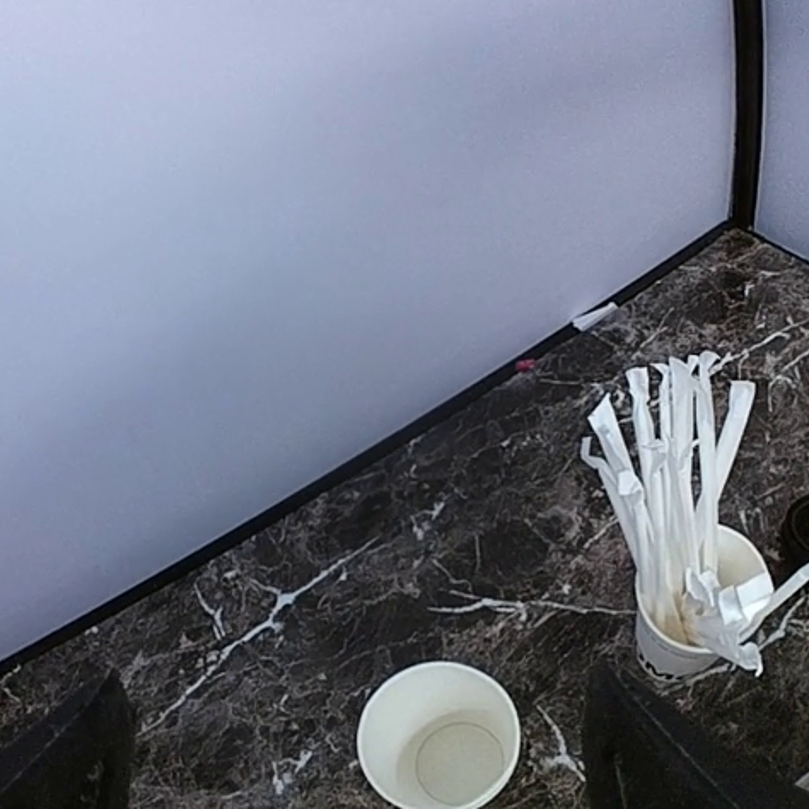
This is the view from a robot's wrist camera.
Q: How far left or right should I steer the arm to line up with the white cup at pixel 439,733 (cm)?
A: right by 6.3
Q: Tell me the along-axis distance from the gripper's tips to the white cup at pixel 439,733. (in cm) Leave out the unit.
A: 17.2
